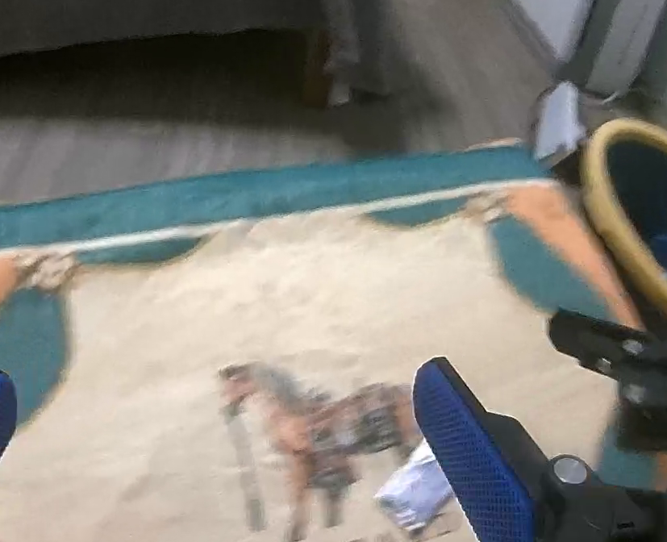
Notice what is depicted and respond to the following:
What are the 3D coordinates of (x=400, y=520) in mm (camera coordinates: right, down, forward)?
(43, 135, 246)

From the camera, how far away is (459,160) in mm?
395

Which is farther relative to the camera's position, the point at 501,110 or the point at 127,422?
the point at 501,110

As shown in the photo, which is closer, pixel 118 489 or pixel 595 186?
pixel 118 489

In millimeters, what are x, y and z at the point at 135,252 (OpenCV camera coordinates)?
(-128, -12, 306)

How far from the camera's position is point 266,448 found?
0.261 metres

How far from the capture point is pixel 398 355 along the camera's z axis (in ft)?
0.999

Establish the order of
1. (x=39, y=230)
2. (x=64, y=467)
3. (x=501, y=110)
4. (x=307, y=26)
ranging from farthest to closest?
(x=501, y=110) > (x=307, y=26) > (x=39, y=230) > (x=64, y=467)

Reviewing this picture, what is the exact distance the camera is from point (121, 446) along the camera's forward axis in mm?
243

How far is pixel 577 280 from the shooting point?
0.350 m

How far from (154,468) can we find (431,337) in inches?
7.23

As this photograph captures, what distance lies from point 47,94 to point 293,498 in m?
0.809

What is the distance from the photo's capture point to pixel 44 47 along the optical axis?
0.646 m

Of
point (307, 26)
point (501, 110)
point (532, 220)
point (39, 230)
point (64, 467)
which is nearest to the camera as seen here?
point (64, 467)

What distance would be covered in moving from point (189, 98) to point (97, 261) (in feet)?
1.827

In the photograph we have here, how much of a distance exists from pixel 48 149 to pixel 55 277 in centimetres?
49.1

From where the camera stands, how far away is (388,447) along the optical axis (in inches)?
10.65

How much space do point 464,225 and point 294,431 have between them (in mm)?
194

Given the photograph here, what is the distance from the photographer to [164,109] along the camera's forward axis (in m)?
0.746

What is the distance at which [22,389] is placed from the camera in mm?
245

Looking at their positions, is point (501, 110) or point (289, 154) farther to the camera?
point (501, 110)

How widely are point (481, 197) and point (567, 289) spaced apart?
9.9cm

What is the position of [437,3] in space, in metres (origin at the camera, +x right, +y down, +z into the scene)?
(0.304, -0.675, 1.145)
